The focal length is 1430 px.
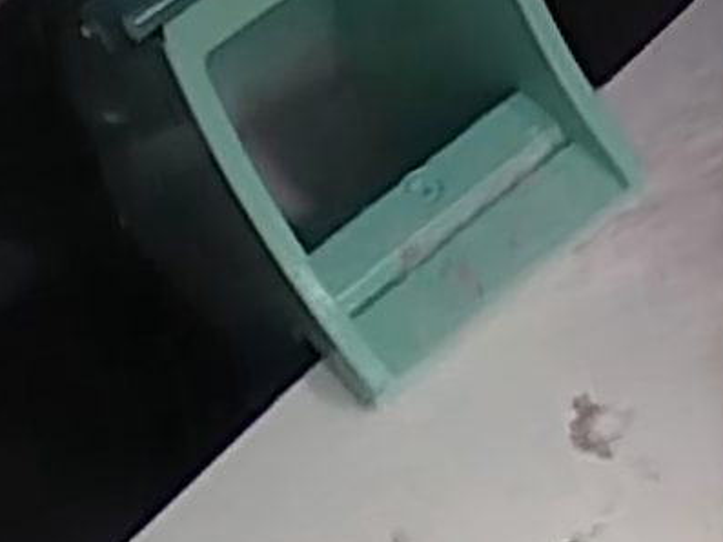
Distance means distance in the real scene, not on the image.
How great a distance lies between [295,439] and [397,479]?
22mm

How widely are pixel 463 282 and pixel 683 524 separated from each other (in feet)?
0.208

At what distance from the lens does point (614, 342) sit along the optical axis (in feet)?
0.966

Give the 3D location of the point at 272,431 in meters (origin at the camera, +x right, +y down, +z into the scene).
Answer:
(-0.018, 0.033, 0.291)

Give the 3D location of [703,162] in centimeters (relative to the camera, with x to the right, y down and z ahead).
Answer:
(7.4, -2.4, 31.2)

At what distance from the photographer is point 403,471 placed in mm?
284

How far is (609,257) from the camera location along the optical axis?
301 mm

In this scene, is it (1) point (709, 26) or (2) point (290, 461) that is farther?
(1) point (709, 26)

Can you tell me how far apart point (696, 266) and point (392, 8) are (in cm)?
11.7

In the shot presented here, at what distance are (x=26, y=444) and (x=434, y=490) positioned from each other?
0.584 ft

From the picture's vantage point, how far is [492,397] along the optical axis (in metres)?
0.290

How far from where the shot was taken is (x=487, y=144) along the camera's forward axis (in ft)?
1.002

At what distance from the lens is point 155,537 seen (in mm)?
281

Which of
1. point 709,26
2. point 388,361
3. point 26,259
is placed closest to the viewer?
point 388,361

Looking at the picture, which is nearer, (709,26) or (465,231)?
(465,231)

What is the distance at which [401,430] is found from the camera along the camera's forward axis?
0.940 ft

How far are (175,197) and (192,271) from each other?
0.029 m

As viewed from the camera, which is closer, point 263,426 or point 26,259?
point 263,426

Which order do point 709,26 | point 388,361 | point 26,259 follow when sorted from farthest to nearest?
point 26,259 → point 709,26 → point 388,361

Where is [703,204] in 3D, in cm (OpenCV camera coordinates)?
(7.3, -1.4, 30.6)

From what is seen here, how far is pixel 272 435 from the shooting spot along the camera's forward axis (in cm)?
29.0

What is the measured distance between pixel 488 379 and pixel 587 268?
0.107ft

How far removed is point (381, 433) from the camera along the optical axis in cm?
28.7
